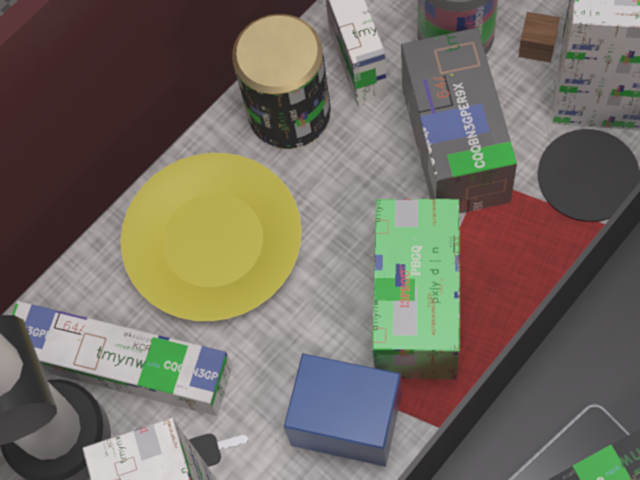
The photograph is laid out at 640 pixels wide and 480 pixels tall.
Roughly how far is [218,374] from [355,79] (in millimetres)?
280

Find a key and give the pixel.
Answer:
(214,447)

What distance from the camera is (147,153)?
4.320 ft

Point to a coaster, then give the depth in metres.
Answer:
(587, 174), 1.095 metres

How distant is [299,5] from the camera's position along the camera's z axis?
1.38m

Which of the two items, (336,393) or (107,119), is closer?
(336,393)

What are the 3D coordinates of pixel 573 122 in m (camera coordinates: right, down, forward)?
(0.220, -0.102, 1.112)

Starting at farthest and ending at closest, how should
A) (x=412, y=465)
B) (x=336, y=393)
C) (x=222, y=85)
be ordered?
1. (x=222, y=85)
2. (x=336, y=393)
3. (x=412, y=465)

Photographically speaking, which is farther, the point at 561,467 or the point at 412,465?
the point at 561,467

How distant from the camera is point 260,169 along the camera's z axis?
1108 mm

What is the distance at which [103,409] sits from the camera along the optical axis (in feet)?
3.42

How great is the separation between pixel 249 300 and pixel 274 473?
0.473 ft

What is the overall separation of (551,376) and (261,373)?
235 millimetres

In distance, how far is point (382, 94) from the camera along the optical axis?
1136 millimetres

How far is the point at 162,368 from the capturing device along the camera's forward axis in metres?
1.02

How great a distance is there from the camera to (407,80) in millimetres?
1081

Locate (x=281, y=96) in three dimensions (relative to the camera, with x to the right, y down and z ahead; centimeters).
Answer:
(-3.1, -11.6, 103.6)

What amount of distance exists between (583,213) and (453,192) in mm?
118

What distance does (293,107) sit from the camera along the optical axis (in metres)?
1.06
